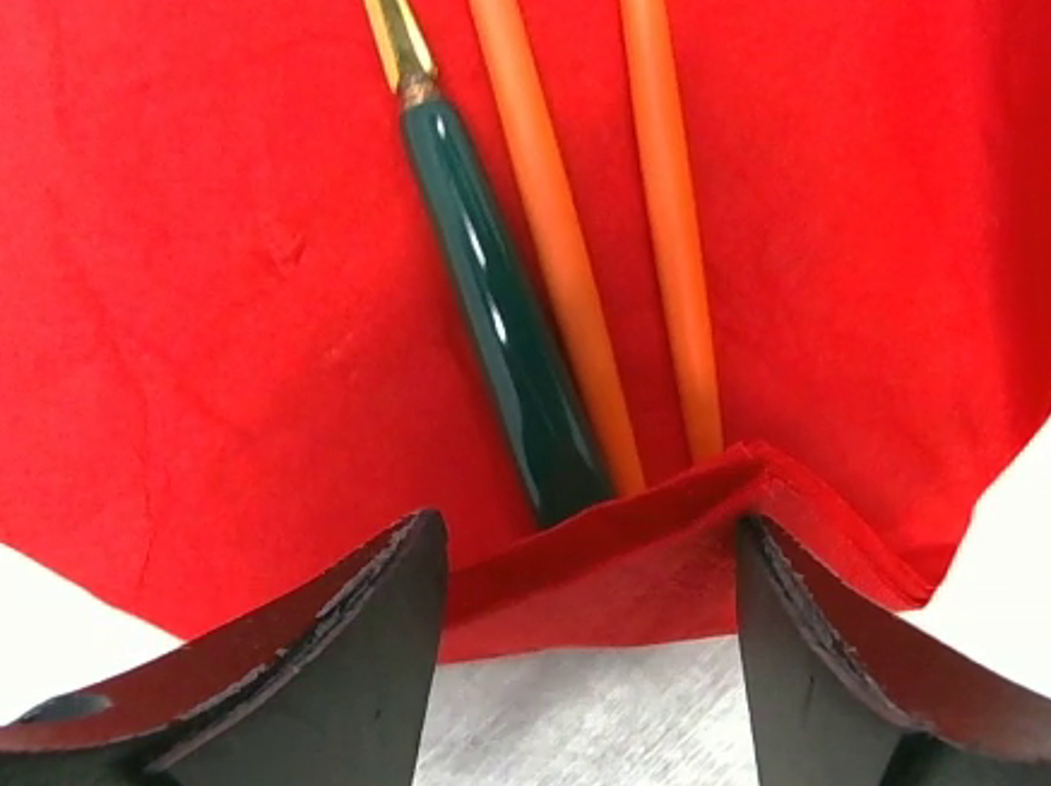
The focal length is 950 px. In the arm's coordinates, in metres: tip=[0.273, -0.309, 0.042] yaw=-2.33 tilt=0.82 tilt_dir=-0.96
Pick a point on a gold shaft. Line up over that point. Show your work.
Gold shaft: at (402, 46)
Where the gripper would land: (589, 528)
Error right in the image ≈ -0.029 m
Error up in the image ≈ 0.079 m
Image right, in the arm's axes = (cos(yaw), sin(yaw)) = (cos(-2.33), sin(-2.33)) = (-0.688, -0.725)
Image up, in the arm's axes = (-sin(yaw), cos(yaw)) = (0.725, -0.688)
Move = error right × image right + error up × image up = -0.029 × (-0.688, -0.725) + 0.079 × (0.725, -0.688) = (0.077, -0.033) m
New position = tip + move = (0.273, -0.309) + (0.077, -0.033) = (0.350, -0.342) m
Distance to move = √(0.077² + (-0.033)²) = 0.084 m
Lined up before moving (within 0.02 m)? 0.084 ≥ 0.02, so no
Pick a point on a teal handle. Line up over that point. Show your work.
Teal handle: at (547, 426)
Where the gripper would land: (589, 528)
Error right in the image ≈ -0.005 m
Error up in the image ≈ 0.016 m
Image right, in the arm's axes = (cos(yaw), sin(yaw)) = (cos(-2.33), sin(-2.33)) = (-0.688, -0.725)
Image up, in the arm's axes = (-sin(yaw), cos(yaw)) = (0.725, -0.688)
Move = error right × image right + error up × image up = -0.005 × (-0.688, -0.725) + 0.016 × (0.725, -0.688) = (0.015, -0.007) m
New position = tip + move = (0.273, -0.309) + (0.015, -0.007) = (0.288, -0.316) m
Distance to move = √(0.015² + (-0.007)²) = 0.017 m
Lined up before moving (within 0.02 m)? 0.017 < 0.02, so yes
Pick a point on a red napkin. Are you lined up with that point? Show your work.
Red napkin: at (167, 354)
Where the gripper would land: (589, 528)
Error right in the image ≈ -0.069 m
Error up in the image ≈ 0.027 m
Image right, in the arm's axes = (cos(yaw), sin(yaw)) = (cos(-2.33), sin(-2.33)) = (-0.688, -0.725)
Image up, in the arm's axes = (-sin(yaw), cos(yaw)) = (0.725, -0.688)
Move = error right × image right + error up × image up = -0.069 × (-0.688, -0.725) + 0.027 × (0.725, -0.688) = (0.067, 0.031) m
New position = tip + move = (0.273, -0.309) + (0.067, 0.031) = (0.340, -0.278) m
Distance to move = √(0.067² + 0.031²) = 0.074 m
Lined up (within 0.02 m)? 0.074 ≥ 0.02, so no
